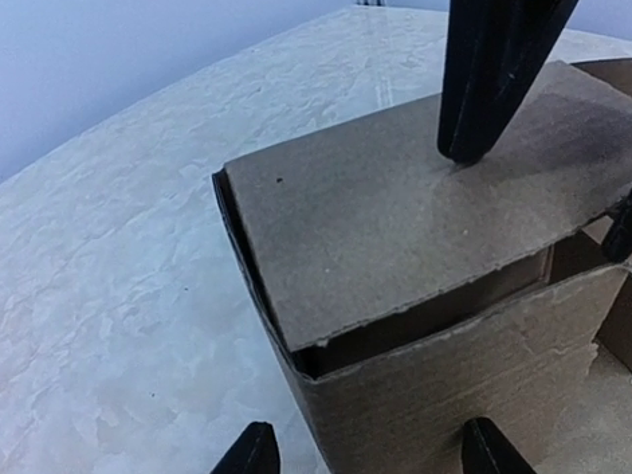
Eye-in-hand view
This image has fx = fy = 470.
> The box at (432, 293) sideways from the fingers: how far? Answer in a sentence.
Centering the tool tip on the box at (432, 293) calls for a sideways translation of 0.4 in to the right.
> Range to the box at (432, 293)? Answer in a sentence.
Measured from the camera, the box at (432, 293) is 2.8 in away.
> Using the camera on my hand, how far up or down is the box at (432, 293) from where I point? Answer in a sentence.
According to the wrist camera, the box at (432, 293) sits relative to the claw's center line at 1.7 in up.
